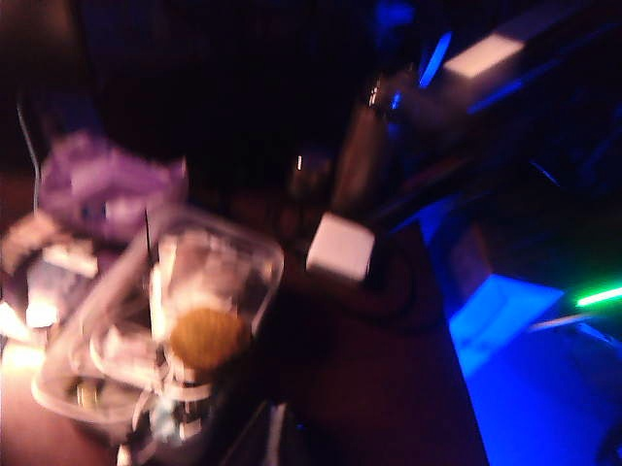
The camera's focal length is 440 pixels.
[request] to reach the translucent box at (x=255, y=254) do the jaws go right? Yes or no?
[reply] No.
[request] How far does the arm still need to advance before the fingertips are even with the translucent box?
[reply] 32.1cm.
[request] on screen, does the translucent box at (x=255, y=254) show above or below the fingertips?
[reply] The translucent box at (x=255, y=254) appears above the fingertips in the photo.
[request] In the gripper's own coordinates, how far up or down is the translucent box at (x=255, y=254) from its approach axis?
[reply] Move the gripper 15.9cm down.
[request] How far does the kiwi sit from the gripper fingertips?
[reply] About 28.8cm straight-line.
